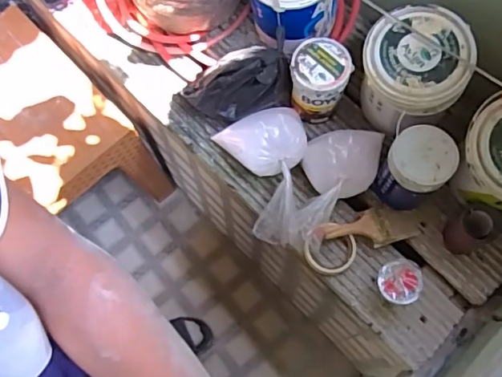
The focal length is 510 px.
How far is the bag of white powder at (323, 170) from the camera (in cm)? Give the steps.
Edges: (362, 130), (271, 244)
True size ≈ 26.8 cm
Apparent size = √((362 − 271)² + (244 − 130)²) = 146 px
Distance from the camera = focal length × true size ÷ apparent size = 510 × 26.8 ÷ 146 = 93.6 cm
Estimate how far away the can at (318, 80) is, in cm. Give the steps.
Edges: (320, 37), (320, 122)
True size ≈ 16.4 cm
Apparent size = 122 − 37 = 85 px
Distance from the camera = focal length × true size ÷ apparent size = 510 × 16.4 ÷ 85 = 98.4 cm
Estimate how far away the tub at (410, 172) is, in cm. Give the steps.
Edges: (447, 133), (380, 200)
True size ≈ 16.8 cm
Apparent size = √((447 − 380)² + (200 − 133)²) = 95 px
Distance from the camera = focal length × true size ÷ apparent size = 510 × 16.8 ÷ 95 = 90.2 cm
